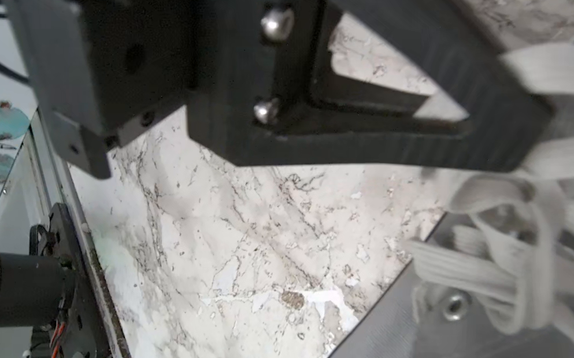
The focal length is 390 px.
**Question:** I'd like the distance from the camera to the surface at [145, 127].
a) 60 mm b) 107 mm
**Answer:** b

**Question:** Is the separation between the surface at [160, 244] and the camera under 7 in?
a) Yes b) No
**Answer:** b

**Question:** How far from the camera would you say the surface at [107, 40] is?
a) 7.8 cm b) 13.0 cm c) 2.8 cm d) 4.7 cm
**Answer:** a

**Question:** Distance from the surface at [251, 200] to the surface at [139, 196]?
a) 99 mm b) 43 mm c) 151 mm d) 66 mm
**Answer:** c

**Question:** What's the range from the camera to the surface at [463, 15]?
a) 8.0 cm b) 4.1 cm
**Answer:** a

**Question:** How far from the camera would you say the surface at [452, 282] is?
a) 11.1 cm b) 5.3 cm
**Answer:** a

